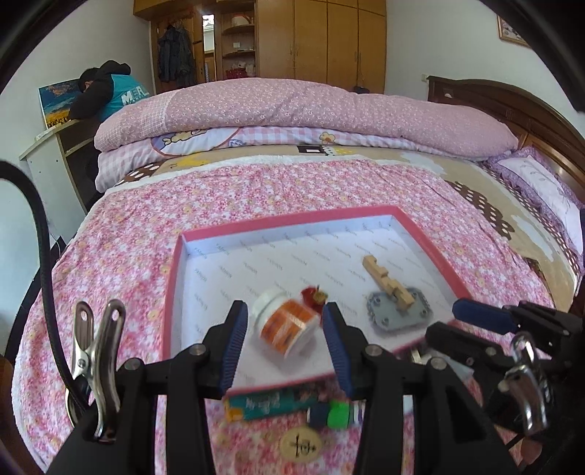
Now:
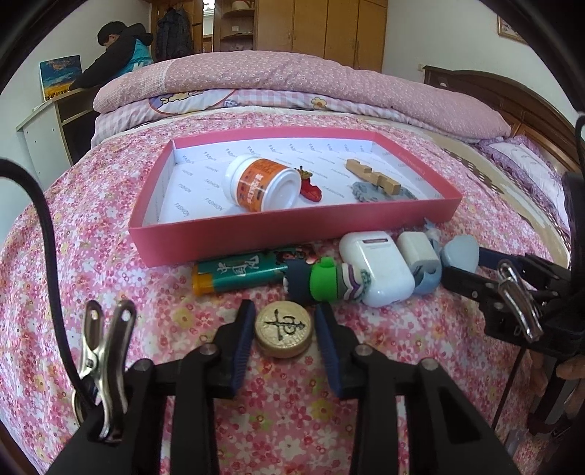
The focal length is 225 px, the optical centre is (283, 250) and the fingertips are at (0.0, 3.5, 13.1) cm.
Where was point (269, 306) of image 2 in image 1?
[289, 431]
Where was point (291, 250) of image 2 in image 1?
[306, 387]
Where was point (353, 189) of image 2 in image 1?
[367, 301]
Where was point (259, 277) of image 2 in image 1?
[280, 411]
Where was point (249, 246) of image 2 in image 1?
[271, 388]
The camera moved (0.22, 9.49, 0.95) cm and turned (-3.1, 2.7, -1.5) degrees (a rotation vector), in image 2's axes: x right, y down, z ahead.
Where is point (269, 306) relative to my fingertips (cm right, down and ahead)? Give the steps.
In image 1: (289, 431)
Lens distortion: too large to triangulate
Depth by eye ≈ 11.5 cm
Right of the camera = (x - centre x) × depth / focal length = (269 - 283) × 11.5 / 225 = -0.7 cm
Down from the camera = (y - centre y) × depth / focal length = (306 - 250) × 11.5 / 225 = 2.9 cm
Offset = (right, down, depth) - fingertips = (-0.7, 2.9, 11.5) - (0.0, 3.5, 13.1) = (-0.7, -0.6, -1.6) cm
If I closed now, would that point be between the fingertips? yes
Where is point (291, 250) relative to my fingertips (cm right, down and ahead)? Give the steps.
In image 1: (306, 387)
Lens distortion: too large to triangulate
Depth by eye ≈ 14.3 cm
Right of the camera = (x - centre x) × depth / focal length = (291 - 283) × 14.3 / 225 = 0.5 cm
Down from the camera = (y - centre y) × depth / focal length = (250 - 250) × 14.3 / 225 = 0.0 cm
Offset = (right, down, depth) - fingertips = (0.5, 0.0, 14.3) - (0.0, 3.5, 13.1) = (0.5, -3.5, 1.2) cm
If I closed now, would that point be between the fingertips? no
